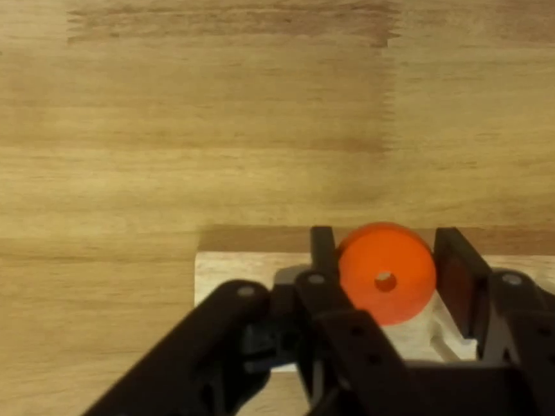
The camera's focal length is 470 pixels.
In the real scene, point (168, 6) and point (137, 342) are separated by 14 cm, point to point.
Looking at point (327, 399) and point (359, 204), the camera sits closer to point (327, 399).
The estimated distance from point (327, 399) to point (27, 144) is 17 cm.
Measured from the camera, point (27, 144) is 20 cm away.
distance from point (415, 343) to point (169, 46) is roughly 17 cm
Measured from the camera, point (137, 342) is 21 cm away.
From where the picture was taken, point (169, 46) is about 19 cm away.
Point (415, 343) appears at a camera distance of 22 cm.
